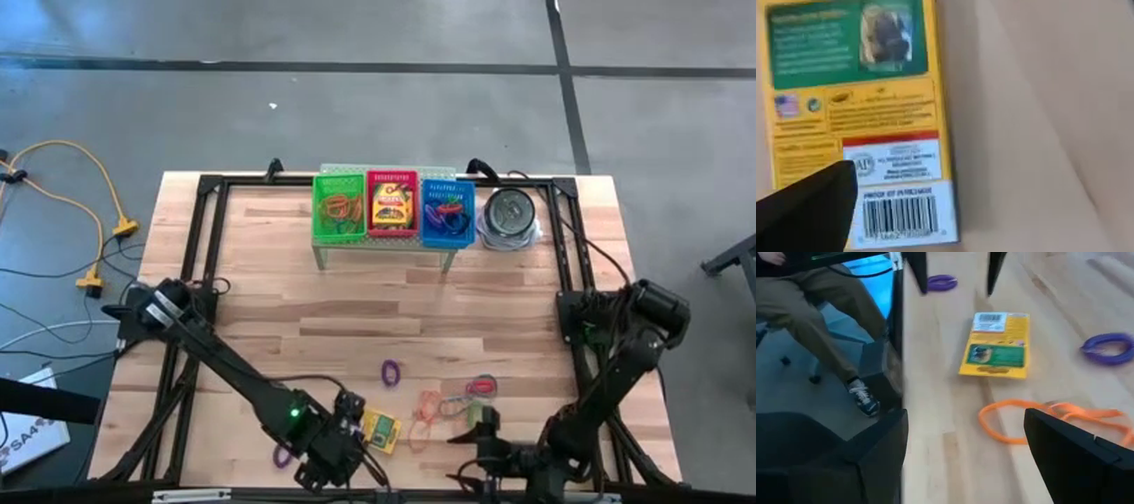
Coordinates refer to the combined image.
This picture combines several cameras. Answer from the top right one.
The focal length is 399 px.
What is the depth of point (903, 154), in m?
0.15
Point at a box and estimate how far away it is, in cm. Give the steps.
Position in the image: (857, 88)
Edge pixels: (766, 110), (943, 92)
Span in the image = √((943 − 766)² + (110 − 92)²) = 178 px
True span ≈ 7.1 cm
Depth = focal length × true span ÷ span in the image = 399 × 7.1 ÷ 178 = 15.9 cm
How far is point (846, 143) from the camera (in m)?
0.15
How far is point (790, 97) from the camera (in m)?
0.16
